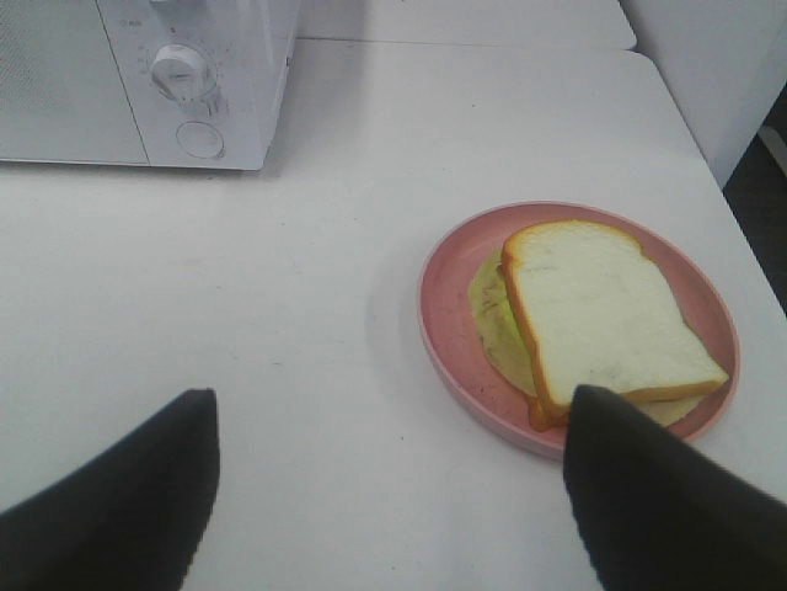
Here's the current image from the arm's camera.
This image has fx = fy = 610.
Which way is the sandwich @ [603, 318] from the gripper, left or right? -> Right.
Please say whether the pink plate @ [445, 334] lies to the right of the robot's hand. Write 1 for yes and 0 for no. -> 1
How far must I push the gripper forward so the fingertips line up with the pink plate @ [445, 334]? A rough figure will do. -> Around 11 in.
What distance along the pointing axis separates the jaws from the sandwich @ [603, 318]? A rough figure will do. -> Around 9 in.
